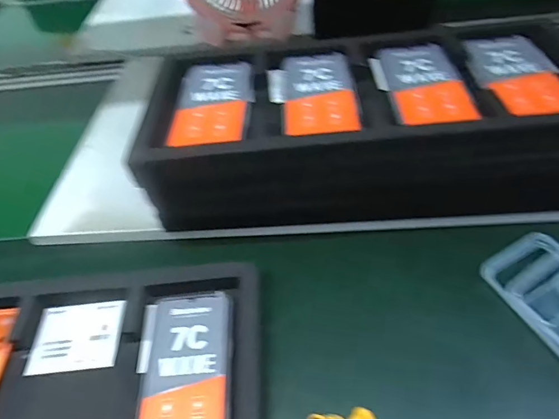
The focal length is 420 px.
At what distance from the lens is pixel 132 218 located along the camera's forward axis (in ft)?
1.758

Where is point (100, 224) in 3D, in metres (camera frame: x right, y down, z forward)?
(-0.226, 0.019, 0.533)

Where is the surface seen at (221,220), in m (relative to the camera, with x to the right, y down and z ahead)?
(-0.065, 0.012, 0.473)

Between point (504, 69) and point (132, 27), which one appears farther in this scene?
point (132, 27)

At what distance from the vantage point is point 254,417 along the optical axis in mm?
356

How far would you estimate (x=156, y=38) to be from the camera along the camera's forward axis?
88.4cm

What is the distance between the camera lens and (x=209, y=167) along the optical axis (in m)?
0.407

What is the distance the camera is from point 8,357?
0.421 meters

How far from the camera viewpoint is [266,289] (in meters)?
0.452

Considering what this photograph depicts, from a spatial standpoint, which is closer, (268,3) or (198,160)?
(198,160)

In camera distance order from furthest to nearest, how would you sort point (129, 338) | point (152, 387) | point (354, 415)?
1. point (129, 338)
2. point (152, 387)
3. point (354, 415)

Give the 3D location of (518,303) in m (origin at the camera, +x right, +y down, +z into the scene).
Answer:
(0.232, 0.091, 0.413)

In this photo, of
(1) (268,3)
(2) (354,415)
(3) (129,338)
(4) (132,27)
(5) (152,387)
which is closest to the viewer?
(2) (354,415)

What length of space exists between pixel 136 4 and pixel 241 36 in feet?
1.215

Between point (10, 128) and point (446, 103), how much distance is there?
3.199ft

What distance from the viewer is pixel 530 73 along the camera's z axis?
45.7 centimetres

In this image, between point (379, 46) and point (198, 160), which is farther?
point (379, 46)

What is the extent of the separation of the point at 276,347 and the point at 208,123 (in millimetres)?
239

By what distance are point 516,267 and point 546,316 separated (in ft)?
0.173

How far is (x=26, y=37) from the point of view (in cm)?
131.0

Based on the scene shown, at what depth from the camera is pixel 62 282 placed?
1.554ft

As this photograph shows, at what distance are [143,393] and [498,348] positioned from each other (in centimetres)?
32.8

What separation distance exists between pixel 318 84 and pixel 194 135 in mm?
156
